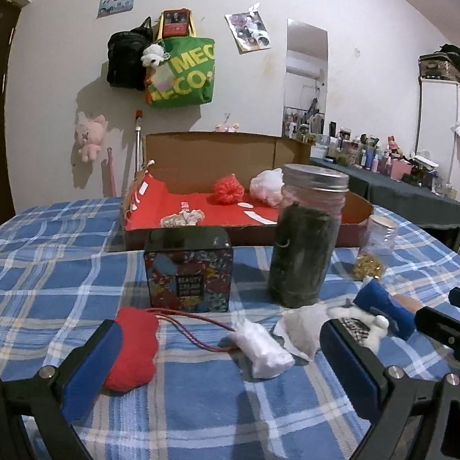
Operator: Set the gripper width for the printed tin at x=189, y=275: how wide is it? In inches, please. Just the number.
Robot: 2.7
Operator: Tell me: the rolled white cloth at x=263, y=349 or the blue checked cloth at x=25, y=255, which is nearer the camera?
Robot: rolled white cloth
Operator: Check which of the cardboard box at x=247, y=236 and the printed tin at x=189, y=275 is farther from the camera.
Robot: cardboard box
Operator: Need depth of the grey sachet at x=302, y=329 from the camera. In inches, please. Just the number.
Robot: 6.9
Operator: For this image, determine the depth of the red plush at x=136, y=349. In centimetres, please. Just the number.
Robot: 13.8
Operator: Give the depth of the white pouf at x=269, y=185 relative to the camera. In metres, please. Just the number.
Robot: 0.449
